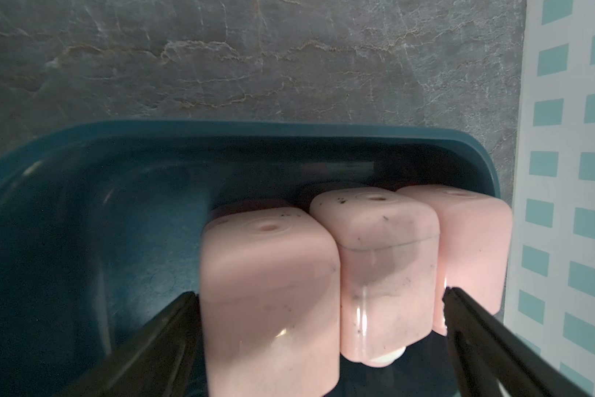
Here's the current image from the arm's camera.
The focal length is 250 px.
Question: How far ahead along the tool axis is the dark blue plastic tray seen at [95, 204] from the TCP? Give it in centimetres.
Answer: Close to 4.0 centimetres.

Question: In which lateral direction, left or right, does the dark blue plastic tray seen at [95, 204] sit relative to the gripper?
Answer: My answer: left.

